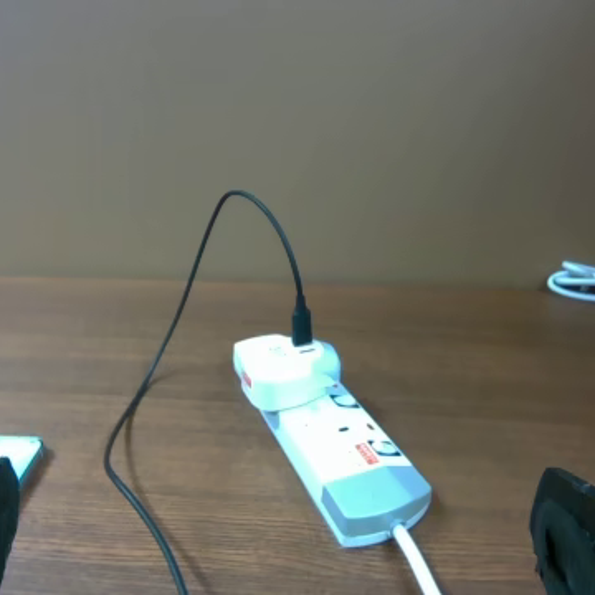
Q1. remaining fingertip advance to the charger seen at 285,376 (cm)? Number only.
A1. 24.5

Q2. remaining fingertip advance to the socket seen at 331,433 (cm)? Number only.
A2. 21.7

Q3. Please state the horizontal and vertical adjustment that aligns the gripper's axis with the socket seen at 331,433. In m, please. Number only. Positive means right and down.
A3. [0.036, 0.162]

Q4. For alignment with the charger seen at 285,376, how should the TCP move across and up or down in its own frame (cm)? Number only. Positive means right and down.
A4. [0.5, 13.4]

